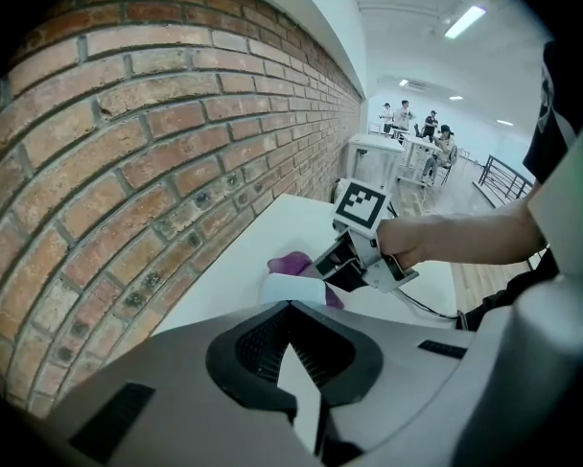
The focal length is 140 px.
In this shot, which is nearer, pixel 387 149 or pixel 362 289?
pixel 362 289

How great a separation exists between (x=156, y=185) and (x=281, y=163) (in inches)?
16.96

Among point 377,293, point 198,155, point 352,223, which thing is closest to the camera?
point 352,223

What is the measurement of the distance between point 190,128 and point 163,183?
0.118 m

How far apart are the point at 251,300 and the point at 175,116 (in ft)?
1.292

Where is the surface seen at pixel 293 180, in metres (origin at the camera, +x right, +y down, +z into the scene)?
(0.012, -0.248, 0.657)

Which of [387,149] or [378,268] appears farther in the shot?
[387,149]

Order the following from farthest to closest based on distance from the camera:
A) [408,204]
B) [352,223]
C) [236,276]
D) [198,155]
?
[408,204], [236,276], [198,155], [352,223]

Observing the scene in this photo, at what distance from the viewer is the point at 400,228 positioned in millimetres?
158

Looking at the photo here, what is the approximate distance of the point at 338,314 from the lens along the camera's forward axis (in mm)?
82

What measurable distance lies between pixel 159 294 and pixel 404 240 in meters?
0.442

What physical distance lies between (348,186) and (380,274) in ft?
0.420

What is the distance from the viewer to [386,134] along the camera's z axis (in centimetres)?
310.8

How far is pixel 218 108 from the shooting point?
0.769 feet

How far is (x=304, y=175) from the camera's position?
75.5cm

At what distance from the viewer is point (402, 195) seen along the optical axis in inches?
88.12

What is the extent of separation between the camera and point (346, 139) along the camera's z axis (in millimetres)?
1699

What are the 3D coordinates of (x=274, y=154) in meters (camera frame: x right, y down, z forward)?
(-0.058, -0.277, 0.469)

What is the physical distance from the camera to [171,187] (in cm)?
21.3

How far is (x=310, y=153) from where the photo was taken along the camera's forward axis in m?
0.748

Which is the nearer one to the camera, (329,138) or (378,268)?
(378,268)

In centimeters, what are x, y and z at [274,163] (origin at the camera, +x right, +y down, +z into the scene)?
(-5.9, -25.0, 48.4)

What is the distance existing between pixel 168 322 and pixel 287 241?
36.5 cm
